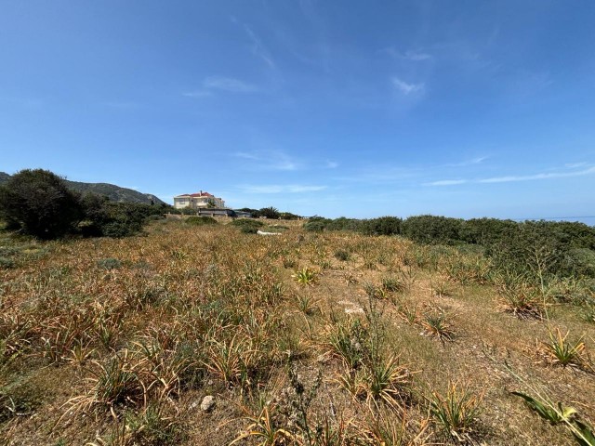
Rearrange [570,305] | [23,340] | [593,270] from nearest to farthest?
[23,340] → [570,305] → [593,270]

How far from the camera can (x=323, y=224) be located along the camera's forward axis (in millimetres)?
28766

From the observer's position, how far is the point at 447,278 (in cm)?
839

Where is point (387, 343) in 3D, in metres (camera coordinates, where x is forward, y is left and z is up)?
(4.50, -1.67, -2.24)

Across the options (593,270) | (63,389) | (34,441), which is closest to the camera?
(34,441)

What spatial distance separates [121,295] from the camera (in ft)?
18.9

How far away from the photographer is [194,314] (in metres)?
4.93

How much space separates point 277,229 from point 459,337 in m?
25.3

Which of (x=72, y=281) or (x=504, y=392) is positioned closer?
(x=504, y=392)

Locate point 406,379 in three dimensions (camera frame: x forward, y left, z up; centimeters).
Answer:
(356, -161, -230)

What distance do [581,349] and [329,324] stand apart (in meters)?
4.19

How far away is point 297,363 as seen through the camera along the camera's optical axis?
3994 millimetres

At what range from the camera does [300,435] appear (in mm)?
2562

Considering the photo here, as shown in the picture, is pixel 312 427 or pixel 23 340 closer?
pixel 312 427

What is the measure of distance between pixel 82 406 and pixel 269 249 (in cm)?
1012

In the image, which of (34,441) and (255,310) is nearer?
(34,441)

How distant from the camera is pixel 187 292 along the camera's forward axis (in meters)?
6.23

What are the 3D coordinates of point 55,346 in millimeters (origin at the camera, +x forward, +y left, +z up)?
(4031, 4034, -2052)

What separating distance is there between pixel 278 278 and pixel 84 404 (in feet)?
18.9

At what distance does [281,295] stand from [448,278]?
5.90m

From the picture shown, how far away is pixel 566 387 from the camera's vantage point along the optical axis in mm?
3449

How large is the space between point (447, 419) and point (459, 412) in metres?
0.16

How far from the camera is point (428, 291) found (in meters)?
7.46
